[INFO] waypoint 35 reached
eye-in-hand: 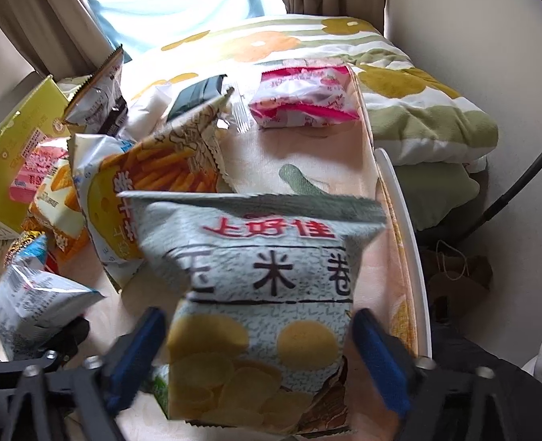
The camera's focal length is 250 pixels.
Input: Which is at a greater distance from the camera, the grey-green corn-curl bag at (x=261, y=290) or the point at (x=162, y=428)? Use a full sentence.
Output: Of the grey-green corn-curl bag at (x=261, y=290) and the point at (x=162, y=428), the more distant from the viewpoint is the point at (x=162, y=428).
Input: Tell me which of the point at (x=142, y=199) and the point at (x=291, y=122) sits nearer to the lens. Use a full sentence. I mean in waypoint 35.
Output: Of the two, the point at (x=142, y=199) and the point at (x=291, y=122), the one nearest the camera is the point at (x=142, y=199).
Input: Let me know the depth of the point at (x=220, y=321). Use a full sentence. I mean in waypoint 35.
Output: The estimated depth of the point at (x=220, y=321) from the camera is 6.0 centimetres.
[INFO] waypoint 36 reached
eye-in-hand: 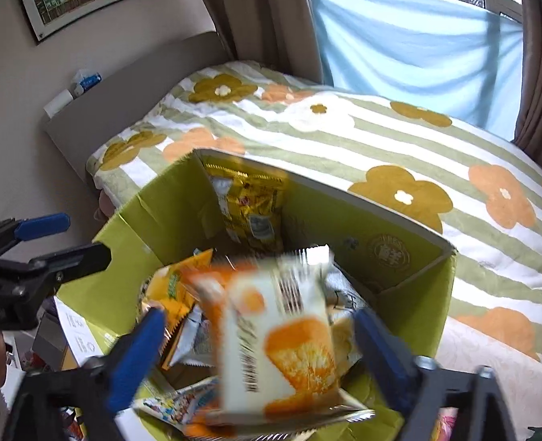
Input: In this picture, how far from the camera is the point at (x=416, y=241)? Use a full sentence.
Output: The point at (x=416, y=241) is at a depth of 17.5 centimetres.
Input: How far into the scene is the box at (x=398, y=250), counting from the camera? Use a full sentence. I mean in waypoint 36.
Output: The box at (x=398, y=250) appears at a camera distance of 19.4 centimetres.
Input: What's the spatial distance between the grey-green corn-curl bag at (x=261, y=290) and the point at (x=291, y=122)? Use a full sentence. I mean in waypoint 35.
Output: The distance from the grey-green corn-curl bag at (x=261, y=290) to the point at (x=291, y=122) is 16.8 centimetres.
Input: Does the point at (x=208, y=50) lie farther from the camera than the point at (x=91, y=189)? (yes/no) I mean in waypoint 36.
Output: yes
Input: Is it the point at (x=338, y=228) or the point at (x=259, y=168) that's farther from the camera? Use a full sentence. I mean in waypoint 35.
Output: Of the point at (x=338, y=228) and the point at (x=259, y=168), the more remote from the camera is the point at (x=259, y=168).
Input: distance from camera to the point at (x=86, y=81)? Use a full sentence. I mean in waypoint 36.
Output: Looking through the camera, the point at (x=86, y=81) is about 70.9 centimetres away.
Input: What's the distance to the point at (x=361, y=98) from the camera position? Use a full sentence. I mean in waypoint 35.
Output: Measured from the camera, the point at (x=361, y=98) is 18.6 centimetres away.
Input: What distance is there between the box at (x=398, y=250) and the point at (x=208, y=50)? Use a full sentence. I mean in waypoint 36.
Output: Taking depth into account, the box at (x=398, y=250) and the point at (x=208, y=50) are 144.1 centimetres apart.
